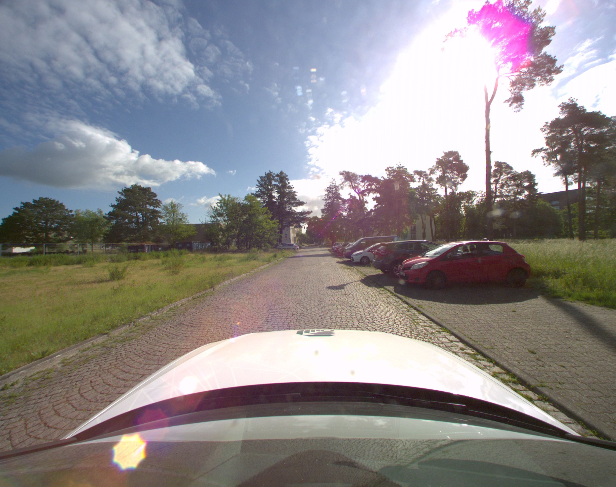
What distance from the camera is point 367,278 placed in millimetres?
10171

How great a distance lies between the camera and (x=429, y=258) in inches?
296

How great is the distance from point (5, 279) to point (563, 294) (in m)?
22.6

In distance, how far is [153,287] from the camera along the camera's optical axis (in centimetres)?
793

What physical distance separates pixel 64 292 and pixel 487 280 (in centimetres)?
1414

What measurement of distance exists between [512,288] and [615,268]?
2141mm

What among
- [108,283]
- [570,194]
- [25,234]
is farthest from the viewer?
[25,234]

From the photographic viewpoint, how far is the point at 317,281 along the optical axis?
879 centimetres

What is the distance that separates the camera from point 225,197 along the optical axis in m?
40.9

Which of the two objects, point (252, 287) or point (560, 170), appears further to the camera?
point (560, 170)

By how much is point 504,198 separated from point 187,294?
75.4 meters

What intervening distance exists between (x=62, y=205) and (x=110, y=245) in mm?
27623

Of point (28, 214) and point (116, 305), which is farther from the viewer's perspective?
point (28, 214)

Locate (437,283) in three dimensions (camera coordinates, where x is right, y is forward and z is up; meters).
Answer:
(4.01, 7.37, -1.31)

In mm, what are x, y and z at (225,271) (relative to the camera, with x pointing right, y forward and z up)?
(-4527, 11976, -1492)

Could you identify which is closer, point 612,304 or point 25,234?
point 612,304

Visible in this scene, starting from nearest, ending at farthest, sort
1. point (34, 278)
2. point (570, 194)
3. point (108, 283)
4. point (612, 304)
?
point (612, 304) → point (108, 283) → point (34, 278) → point (570, 194)

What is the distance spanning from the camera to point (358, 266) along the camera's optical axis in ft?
48.8

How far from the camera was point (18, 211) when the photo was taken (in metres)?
64.2

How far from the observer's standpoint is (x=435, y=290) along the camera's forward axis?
7105mm

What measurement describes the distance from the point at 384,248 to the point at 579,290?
5.71 meters

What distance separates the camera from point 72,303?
6.12 metres

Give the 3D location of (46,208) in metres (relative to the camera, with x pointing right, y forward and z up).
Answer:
(-79.45, 68.91, 10.03)
